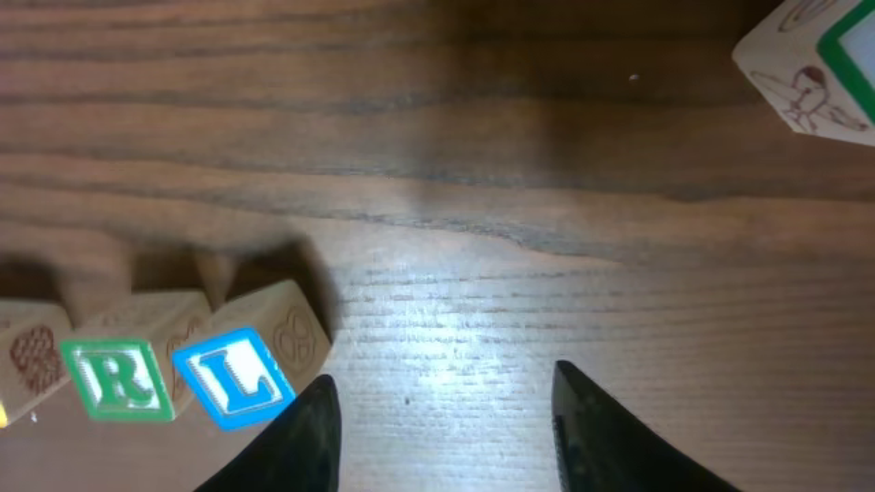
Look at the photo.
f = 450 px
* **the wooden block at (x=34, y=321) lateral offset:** 0.141 m to the left.
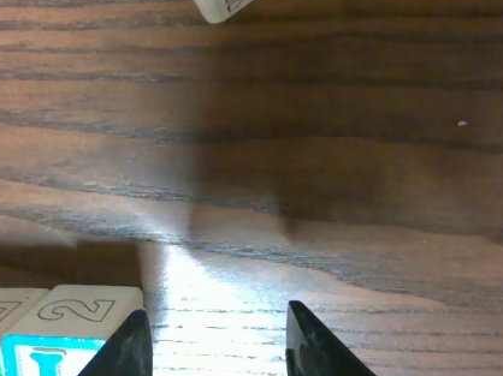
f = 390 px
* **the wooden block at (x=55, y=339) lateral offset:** 0.039 m to the left.
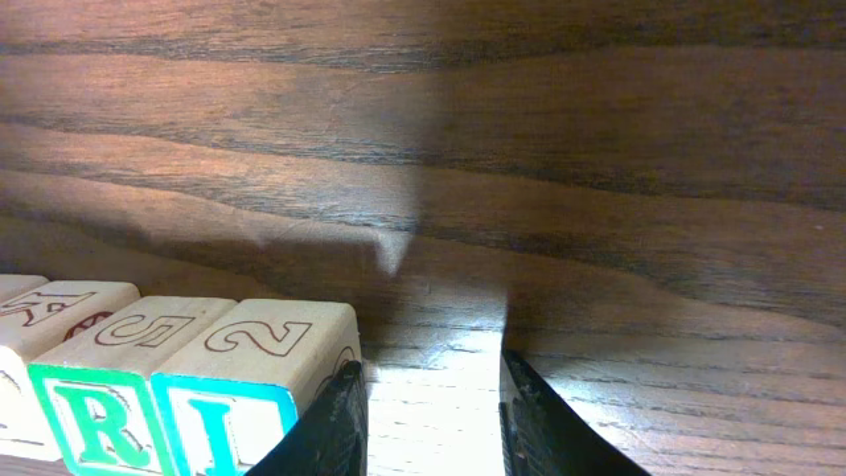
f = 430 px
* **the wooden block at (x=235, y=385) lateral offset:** 0.032 m to the left.
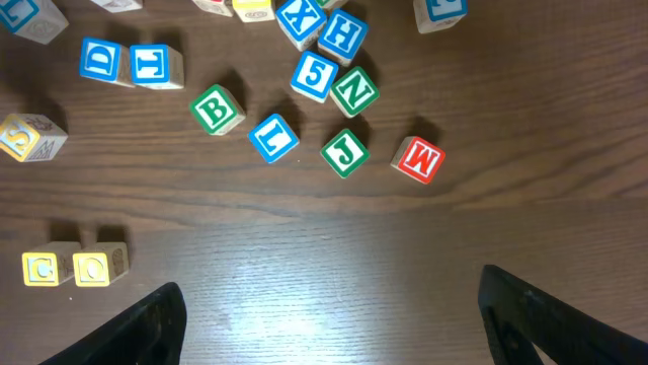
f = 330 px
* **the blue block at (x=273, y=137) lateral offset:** 0.039 m to the left.
